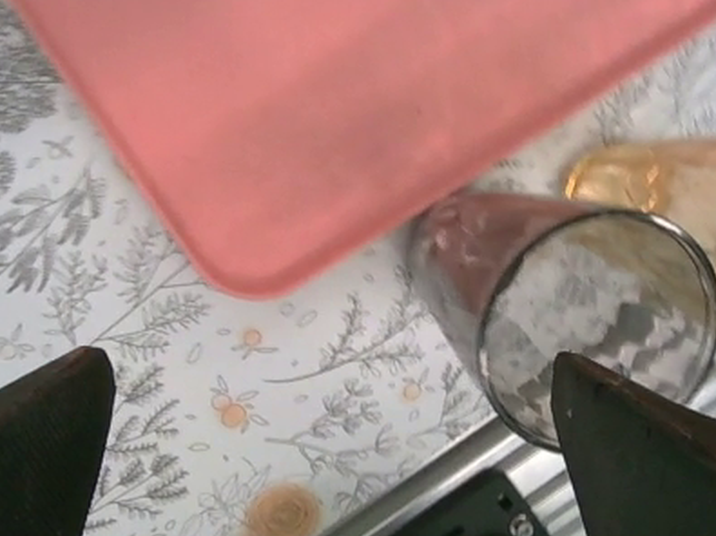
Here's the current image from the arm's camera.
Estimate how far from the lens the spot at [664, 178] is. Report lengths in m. Looks like 0.290 metres.
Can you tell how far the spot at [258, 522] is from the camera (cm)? Maybe 37.8 centimetres.
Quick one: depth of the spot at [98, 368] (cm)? That's 13.9 centimetres.
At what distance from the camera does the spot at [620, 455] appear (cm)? That's 11.4 centimetres.
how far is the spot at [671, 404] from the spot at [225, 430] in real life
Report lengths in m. 0.283 metres
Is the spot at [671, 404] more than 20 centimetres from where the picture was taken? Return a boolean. False
